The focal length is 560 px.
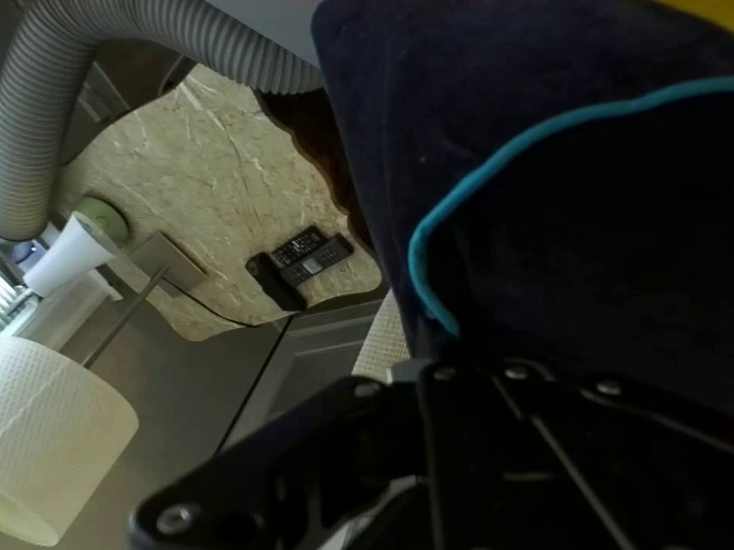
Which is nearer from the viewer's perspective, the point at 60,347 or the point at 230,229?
the point at 230,229

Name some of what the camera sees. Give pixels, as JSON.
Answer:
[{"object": "pencil case", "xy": [583, 192]}]

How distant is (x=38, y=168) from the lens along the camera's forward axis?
114.3 centimetres

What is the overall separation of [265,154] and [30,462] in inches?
25.55

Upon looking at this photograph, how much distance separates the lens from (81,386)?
0.953 meters

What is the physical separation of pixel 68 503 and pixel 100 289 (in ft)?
2.509

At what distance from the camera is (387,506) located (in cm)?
9.4

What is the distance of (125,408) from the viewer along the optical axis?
3.337 feet

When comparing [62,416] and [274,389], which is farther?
[274,389]

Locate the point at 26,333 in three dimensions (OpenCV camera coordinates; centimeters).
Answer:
(-83.5, 14.4, 135.1)

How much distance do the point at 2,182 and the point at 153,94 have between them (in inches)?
27.25

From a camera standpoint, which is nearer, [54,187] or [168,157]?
[168,157]

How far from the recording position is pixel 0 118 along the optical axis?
3.490ft

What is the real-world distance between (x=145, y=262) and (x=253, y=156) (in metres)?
0.446

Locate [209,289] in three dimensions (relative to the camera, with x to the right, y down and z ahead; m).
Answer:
(-0.383, 0.035, 1.353)

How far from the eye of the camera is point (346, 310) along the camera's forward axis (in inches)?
73.99

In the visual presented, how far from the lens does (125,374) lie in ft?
4.862

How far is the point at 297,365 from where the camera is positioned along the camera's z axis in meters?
1.829
